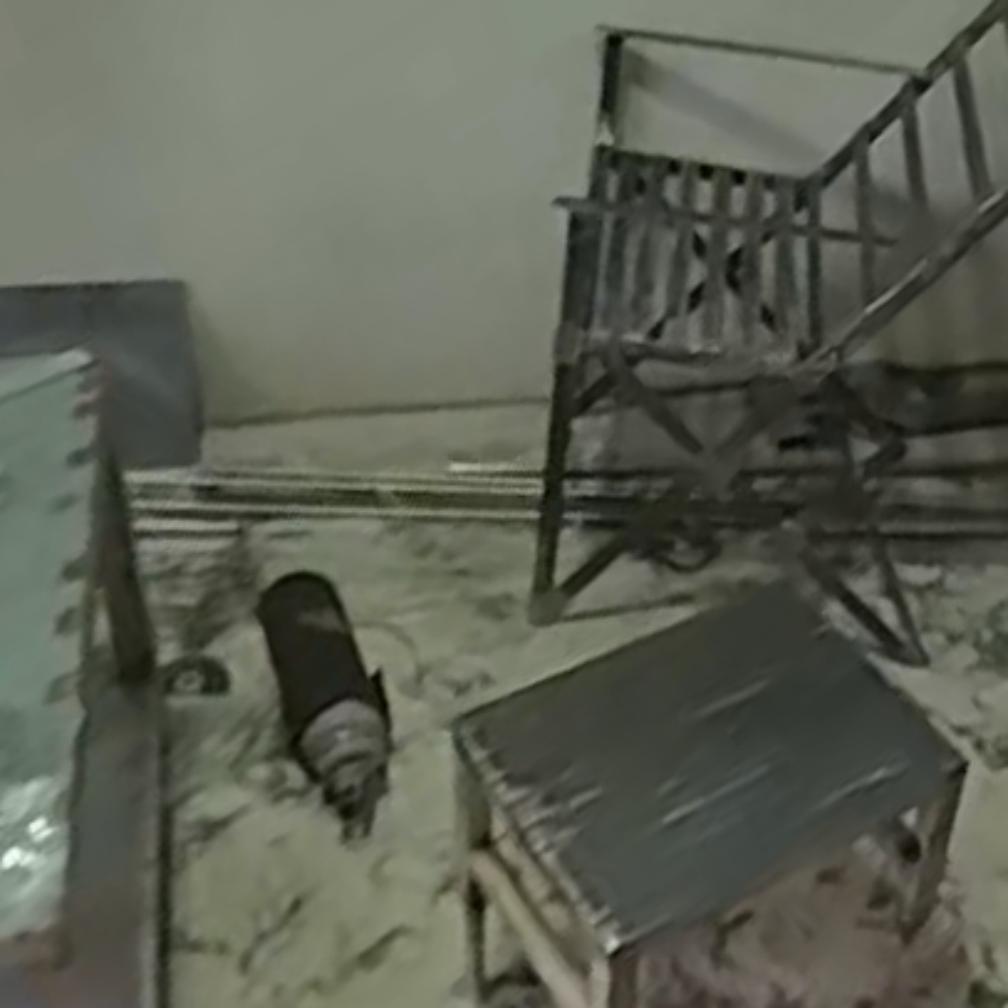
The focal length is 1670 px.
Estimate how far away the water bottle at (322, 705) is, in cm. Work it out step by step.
Edges: (297, 571), (363, 836)
True span ≈ 30.7 cm
Span in pixels = √((363 - 297)² + (836 - 571)²) = 273 px
Distance from the camera = focal length × true span / span in pixels = 1670 × 30.7 / 273 = 187.8 cm
